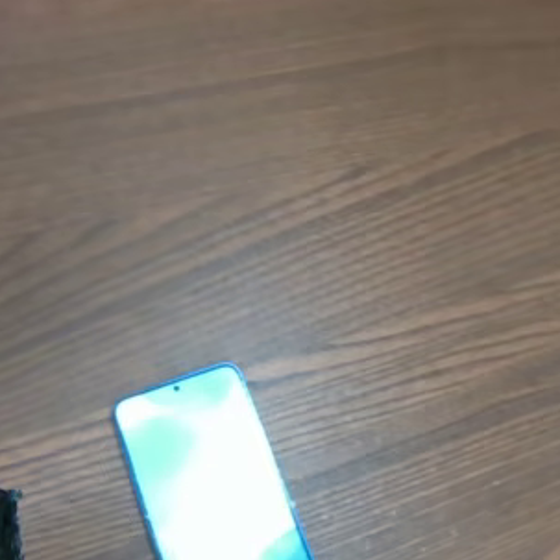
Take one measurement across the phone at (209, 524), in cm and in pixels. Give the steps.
True size ~ 7.6 cm
Opposite edges: (154, 545), (290, 495)
Size in pixels = sqrt((290 - 154)**2 + (545 - 495)**2) = 145 px
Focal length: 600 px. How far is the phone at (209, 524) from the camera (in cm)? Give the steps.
Distance from the camera = focal length * true size / size in pixels = 600 * 7.6 / 145 = 31.4 cm
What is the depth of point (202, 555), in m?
0.316
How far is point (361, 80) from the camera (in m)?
0.473
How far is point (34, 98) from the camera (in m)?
0.403
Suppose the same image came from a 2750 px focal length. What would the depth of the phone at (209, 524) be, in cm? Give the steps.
Distance from the camera = focal length * true size / size in pixels = 2750 * 7.6 / 145 = 144.1 cm
